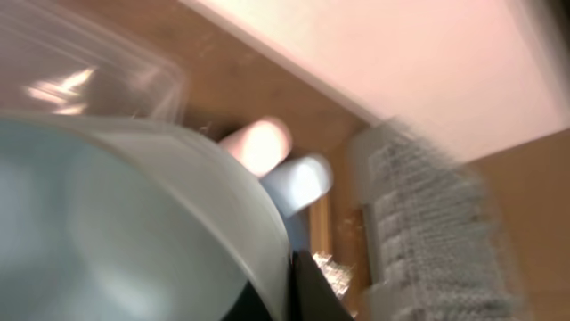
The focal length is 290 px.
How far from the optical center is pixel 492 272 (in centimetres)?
69.0

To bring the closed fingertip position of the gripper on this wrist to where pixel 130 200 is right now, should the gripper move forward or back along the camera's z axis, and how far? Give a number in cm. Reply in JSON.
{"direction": "forward", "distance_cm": 2.4}

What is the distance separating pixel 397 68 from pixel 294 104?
243 mm

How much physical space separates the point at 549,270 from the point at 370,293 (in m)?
0.601

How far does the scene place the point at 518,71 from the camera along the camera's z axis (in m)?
0.628

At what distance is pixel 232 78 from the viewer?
18.41 inches

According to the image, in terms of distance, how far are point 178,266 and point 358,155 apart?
20.86 inches

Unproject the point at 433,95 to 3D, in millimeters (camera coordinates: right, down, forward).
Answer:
(347, -155, 684)

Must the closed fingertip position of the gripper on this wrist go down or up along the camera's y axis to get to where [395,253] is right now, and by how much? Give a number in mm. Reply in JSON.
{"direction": "down", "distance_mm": 123}

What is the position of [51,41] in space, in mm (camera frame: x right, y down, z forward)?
(-254, -129, 308)

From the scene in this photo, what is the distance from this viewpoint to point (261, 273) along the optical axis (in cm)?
6.7

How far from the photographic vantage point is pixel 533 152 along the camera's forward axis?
85.6 centimetres

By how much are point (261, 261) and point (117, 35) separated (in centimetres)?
40.2

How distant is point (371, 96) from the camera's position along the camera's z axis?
0.684 metres

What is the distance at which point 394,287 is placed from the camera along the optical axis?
0.466m

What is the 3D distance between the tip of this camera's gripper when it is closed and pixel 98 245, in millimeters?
88

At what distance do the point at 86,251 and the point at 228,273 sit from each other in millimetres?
67

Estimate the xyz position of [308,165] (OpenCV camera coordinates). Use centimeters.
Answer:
(2.8, 0.6, 38.1)

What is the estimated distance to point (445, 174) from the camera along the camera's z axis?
693mm

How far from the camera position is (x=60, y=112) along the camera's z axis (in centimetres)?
29.0

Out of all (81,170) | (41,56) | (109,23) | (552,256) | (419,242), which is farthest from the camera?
(552,256)

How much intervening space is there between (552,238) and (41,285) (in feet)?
3.426

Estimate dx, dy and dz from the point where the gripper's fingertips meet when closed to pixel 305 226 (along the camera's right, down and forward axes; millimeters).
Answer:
(29, 69, 359)

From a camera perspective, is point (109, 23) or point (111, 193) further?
point (109, 23)

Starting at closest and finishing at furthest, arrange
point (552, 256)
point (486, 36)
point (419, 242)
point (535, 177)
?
1. point (419, 242)
2. point (486, 36)
3. point (552, 256)
4. point (535, 177)

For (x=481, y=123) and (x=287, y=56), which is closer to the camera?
(x=287, y=56)

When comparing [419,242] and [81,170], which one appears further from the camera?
[419,242]
